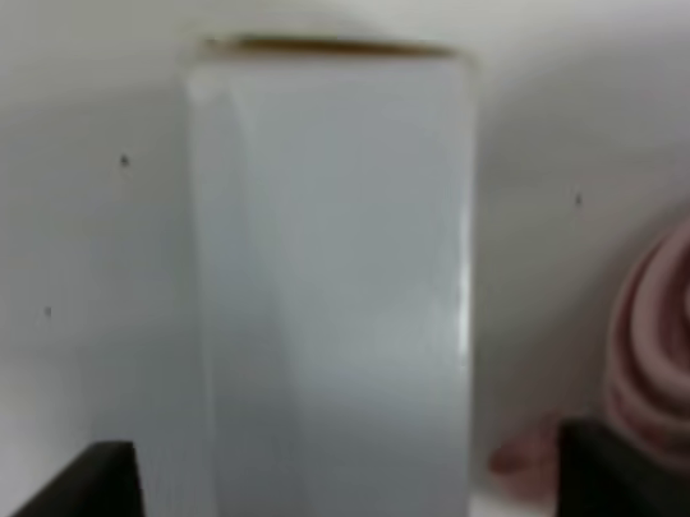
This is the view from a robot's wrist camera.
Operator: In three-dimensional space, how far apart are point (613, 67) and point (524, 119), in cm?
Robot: 2 cm
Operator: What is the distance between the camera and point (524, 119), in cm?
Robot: 15 cm
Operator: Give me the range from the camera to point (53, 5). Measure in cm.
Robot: 14 cm
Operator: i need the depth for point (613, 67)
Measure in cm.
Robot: 14 cm
